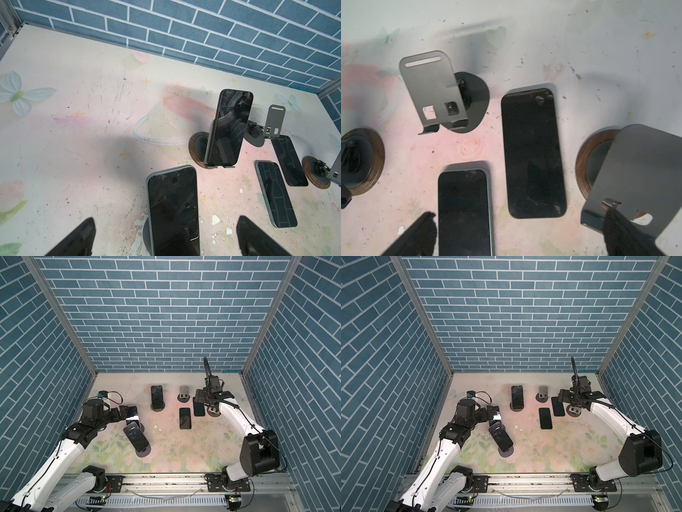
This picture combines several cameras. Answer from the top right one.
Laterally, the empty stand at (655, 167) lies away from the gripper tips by 4.5 inches right.
